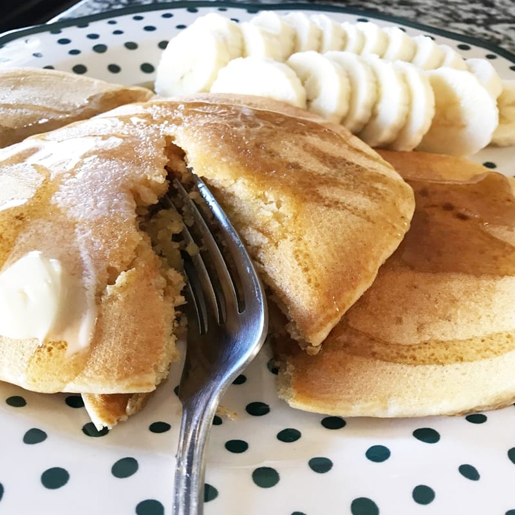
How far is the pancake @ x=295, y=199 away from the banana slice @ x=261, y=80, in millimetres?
64 mm
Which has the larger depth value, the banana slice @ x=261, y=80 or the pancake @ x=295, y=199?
the banana slice
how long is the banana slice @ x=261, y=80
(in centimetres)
3.0 cm
